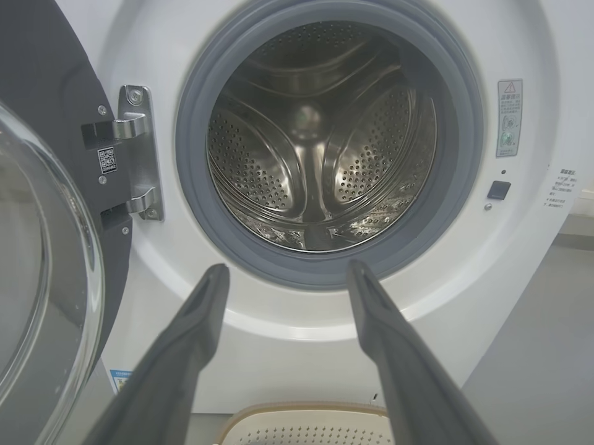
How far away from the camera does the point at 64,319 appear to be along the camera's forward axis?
0.653ft

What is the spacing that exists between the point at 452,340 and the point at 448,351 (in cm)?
2.6

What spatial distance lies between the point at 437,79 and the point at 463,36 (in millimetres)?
40

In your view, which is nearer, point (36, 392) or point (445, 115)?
point (36, 392)

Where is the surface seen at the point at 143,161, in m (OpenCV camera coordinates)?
(-0.155, -0.061, 0.309)

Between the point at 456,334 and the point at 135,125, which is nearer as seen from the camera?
the point at 135,125

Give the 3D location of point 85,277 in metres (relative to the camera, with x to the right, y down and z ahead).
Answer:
(-0.123, 0.032, 0.173)

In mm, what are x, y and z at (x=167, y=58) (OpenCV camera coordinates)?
(-117, -149, 279)

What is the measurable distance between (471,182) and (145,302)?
0.418 meters

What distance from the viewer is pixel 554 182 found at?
0.336 metres

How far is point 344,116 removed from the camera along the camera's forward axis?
624 mm

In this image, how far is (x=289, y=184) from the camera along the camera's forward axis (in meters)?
0.702

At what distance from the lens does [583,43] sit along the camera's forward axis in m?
0.274

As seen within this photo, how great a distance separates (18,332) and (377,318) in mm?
257

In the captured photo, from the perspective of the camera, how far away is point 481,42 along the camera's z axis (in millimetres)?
287

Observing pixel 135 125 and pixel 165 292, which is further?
pixel 165 292

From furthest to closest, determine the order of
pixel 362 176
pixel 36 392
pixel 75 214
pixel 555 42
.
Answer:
1. pixel 362 176
2. pixel 555 42
3. pixel 36 392
4. pixel 75 214

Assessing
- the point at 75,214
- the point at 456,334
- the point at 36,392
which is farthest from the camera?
the point at 456,334

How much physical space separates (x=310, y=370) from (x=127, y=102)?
1.382ft

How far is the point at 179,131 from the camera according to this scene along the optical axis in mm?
306

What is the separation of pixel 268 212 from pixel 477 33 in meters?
0.510

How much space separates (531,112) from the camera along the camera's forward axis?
1.042 ft

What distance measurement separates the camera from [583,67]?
0.930 ft
